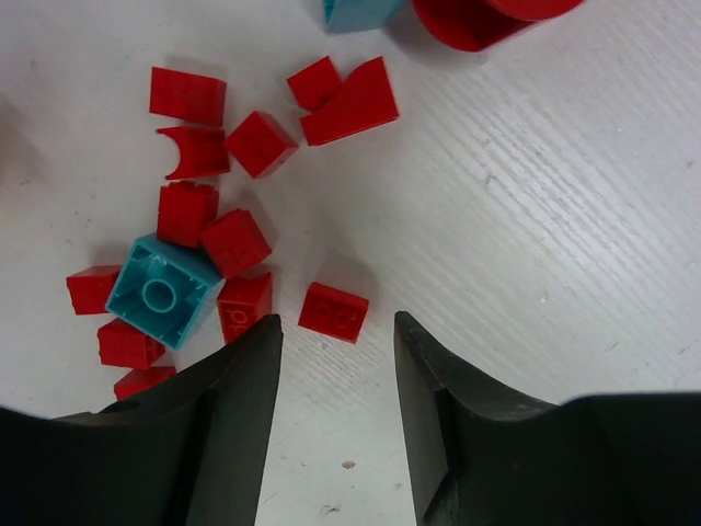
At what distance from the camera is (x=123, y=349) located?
172mm

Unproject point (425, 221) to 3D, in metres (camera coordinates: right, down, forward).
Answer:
(0.027, -0.016, 0.161)

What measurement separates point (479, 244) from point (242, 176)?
0.092 meters

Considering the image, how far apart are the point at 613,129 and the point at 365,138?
0.085 m

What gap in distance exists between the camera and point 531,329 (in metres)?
0.168

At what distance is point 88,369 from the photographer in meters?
0.194

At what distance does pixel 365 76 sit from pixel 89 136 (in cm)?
10.9

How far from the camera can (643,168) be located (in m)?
0.149

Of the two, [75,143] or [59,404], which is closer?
[75,143]

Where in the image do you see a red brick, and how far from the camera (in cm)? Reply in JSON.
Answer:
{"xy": [135, 380], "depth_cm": 18.2}

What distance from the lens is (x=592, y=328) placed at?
0.166 meters

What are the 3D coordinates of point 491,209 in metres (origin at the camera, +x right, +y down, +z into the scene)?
(0.050, -0.021, 0.158)

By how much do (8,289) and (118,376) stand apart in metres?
0.060

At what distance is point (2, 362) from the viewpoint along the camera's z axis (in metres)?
0.197

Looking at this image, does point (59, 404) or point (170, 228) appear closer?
point (170, 228)

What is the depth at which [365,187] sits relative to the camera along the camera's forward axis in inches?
6.29

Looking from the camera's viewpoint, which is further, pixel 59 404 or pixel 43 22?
pixel 59 404

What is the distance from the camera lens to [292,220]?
0.166 meters
